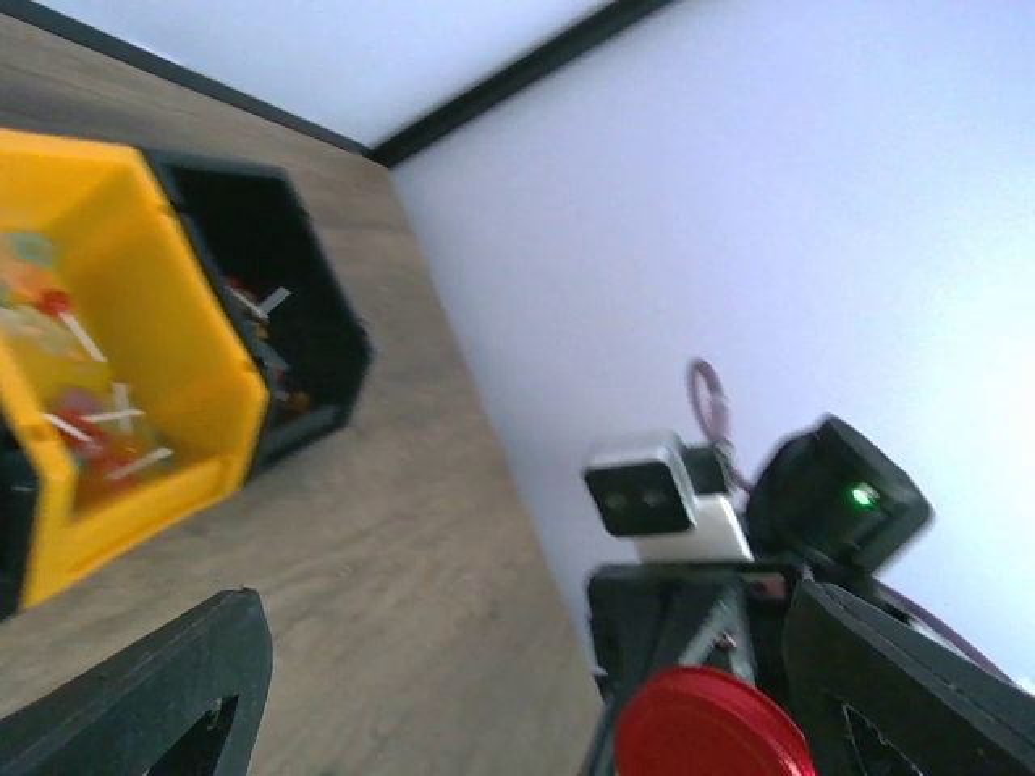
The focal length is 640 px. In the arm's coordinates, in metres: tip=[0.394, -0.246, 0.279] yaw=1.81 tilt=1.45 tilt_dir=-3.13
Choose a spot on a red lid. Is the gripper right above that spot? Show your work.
Red lid: at (696, 720)
Where the gripper would land: left of the image
Offset right in the image ≈ 0.113 m
Offset up in the image ≈ 0.029 m
Image right, in the arm's axes = (cos(yaw), sin(yaw)) = (cos(1.81), sin(1.81)) = (-0.237, 0.972)
Image up, in the arm's axes = (-sin(yaw), cos(yaw)) = (-0.972, -0.237)
Move = offset right * image right + offset up * image up = 0.113 * (-0.237, 0.972) + 0.029 * (-0.972, -0.237) = (-0.055, 0.103) m
Target = tip + move = (0.394, -0.246) + (-0.055, 0.103) = (0.339, -0.143) m
Distance to move = sqrt((-0.055)^2 + 0.103^2) = 0.117 m
Lined up (within 0.02 m)? 0.117 >= 0.02, so no
